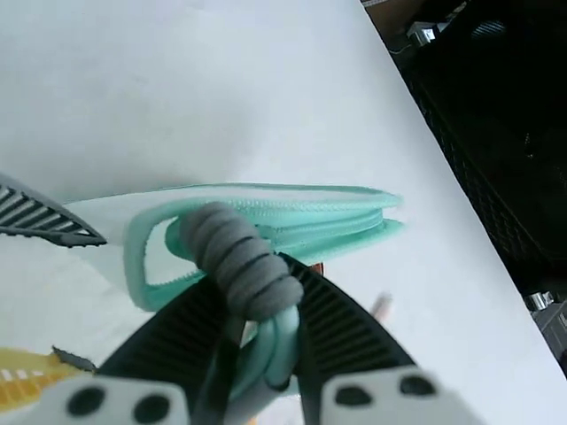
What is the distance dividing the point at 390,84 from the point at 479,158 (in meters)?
0.22

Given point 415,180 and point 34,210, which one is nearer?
point 34,210

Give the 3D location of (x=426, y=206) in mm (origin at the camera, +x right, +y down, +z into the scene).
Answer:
(143, -7, 429)

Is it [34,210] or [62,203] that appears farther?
[62,203]

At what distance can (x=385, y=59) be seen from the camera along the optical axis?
0.47 meters

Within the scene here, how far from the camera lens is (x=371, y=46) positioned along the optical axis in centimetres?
46.7

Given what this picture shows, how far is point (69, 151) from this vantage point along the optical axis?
302 mm

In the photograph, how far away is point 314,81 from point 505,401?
37.7 centimetres

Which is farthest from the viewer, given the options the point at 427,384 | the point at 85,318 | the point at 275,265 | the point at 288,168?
the point at 288,168

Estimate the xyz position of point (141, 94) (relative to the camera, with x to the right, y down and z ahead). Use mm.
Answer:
(-128, -100, 337)

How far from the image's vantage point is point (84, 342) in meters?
0.27

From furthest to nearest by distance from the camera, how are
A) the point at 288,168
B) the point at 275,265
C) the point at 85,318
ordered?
the point at 288,168 → the point at 85,318 → the point at 275,265

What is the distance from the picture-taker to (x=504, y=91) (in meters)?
0.52

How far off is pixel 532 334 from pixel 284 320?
441mm

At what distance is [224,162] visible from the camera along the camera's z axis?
0.35m

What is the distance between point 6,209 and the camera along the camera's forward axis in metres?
0.12

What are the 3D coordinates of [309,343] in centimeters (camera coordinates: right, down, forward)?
(0.4, 3.1, 9.7)

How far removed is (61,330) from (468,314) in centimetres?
36.4

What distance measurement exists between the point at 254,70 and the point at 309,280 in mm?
316

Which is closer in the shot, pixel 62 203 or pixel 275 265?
pixel 275 265

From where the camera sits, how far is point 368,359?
0.09m

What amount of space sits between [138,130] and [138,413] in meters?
0.29

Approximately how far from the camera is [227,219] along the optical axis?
0.12 metres
